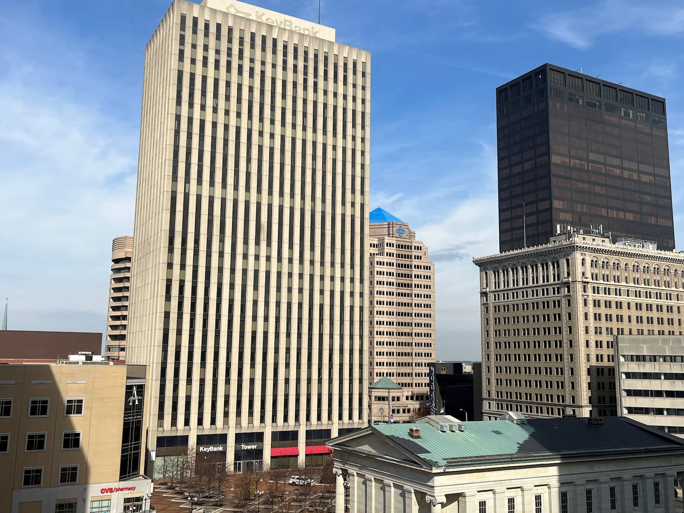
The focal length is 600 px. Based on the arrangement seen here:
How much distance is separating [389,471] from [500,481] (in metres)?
12.0

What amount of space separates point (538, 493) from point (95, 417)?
5565cm

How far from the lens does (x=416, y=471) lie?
62.1 meters

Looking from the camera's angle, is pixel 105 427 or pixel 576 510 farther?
pixel 105 427

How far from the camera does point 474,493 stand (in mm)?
62250

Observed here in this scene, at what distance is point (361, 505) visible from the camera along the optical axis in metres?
72.4

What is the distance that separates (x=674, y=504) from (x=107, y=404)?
237ft

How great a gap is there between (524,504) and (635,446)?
1798 centimetres

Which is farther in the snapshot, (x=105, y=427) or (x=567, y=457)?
(x=105, y=427)

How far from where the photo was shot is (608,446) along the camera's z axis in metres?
71.2

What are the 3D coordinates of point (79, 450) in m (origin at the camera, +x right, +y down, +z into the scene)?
(-33.61, 24.80, 76.81)

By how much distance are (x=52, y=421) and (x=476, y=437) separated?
52.5 meters

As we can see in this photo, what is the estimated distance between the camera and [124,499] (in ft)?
260

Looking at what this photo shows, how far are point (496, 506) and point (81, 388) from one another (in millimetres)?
53158

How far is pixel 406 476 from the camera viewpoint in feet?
209

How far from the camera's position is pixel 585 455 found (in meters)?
67.9

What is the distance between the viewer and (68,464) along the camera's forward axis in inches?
2985

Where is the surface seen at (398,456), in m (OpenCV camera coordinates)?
(6.13, 21.64, 65.00)

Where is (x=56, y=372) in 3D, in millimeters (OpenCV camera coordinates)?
(-36360, 14789, 76500)

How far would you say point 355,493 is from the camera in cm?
7362
